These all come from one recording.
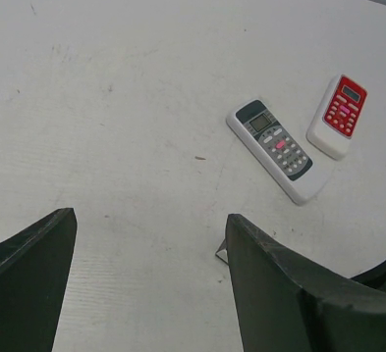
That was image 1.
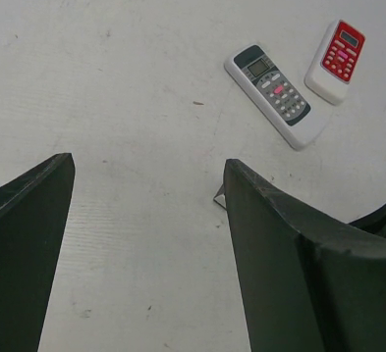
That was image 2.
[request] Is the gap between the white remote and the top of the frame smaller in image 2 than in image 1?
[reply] yes
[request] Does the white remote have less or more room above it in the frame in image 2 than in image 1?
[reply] less
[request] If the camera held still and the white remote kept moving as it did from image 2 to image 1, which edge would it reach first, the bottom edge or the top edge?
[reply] the bottom edge
